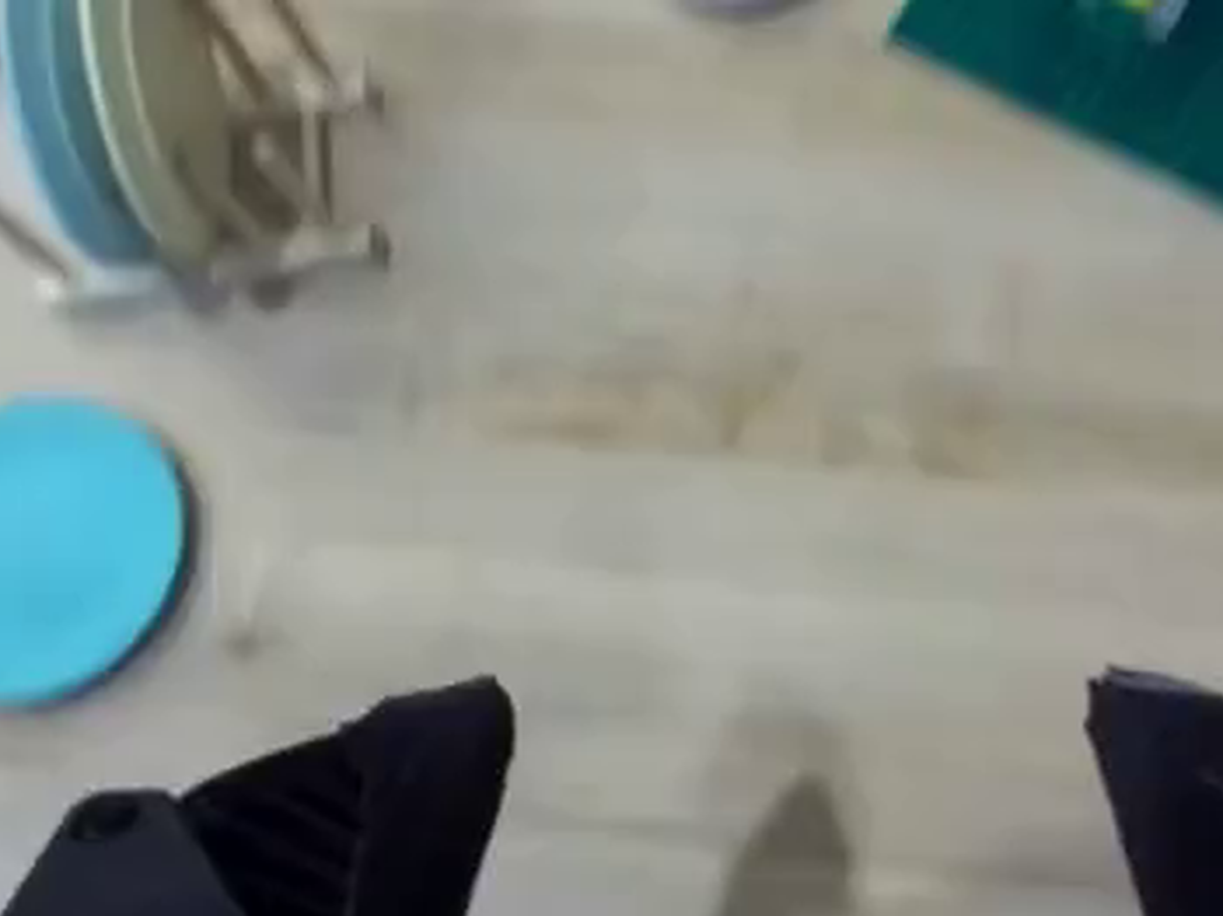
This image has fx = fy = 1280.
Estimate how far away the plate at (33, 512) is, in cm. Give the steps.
True size ≈ 11.4 cm
Edge pixels: (29, 400), (29, 704)
Size in the image = 704 - 400 = 304 px
Depth = focal length * true size / size in the image = 1280 * 11.4 / 304 = 48.0 cm
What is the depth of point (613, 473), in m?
0.452
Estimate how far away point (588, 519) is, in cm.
44.8
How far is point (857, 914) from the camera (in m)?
0.409
